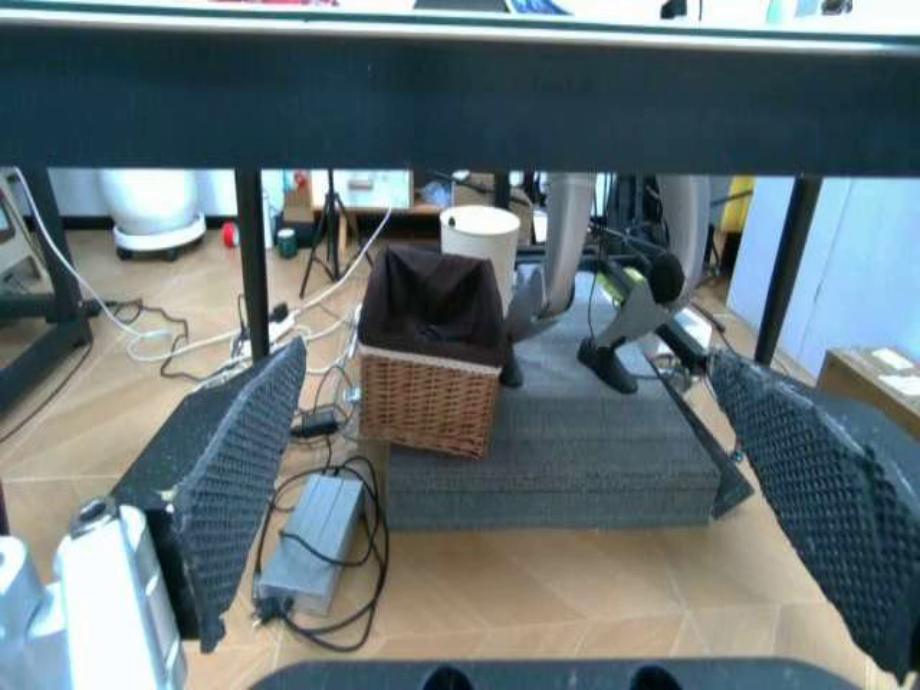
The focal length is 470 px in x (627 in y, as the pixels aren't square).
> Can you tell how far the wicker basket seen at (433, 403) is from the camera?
40.4 inches.
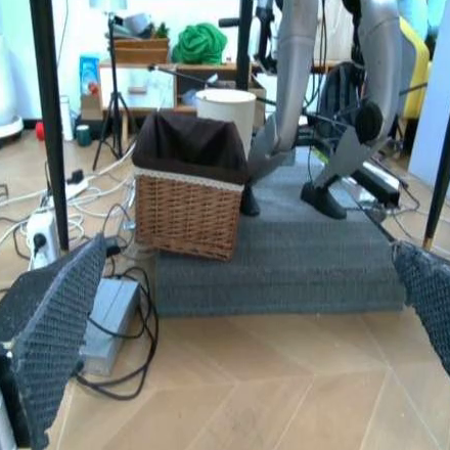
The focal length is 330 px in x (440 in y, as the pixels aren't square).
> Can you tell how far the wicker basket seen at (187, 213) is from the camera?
37.1 inches.
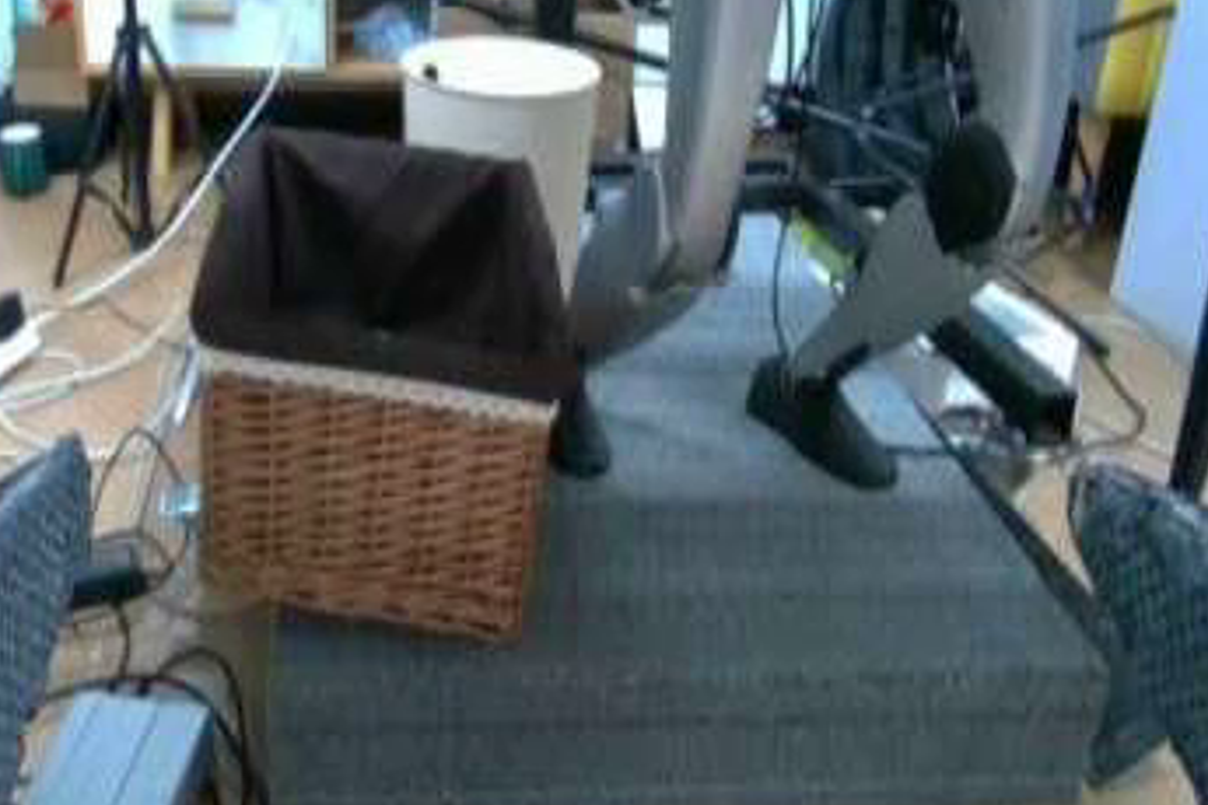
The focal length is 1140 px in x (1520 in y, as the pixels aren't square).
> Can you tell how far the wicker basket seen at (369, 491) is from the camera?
38.7 inches.
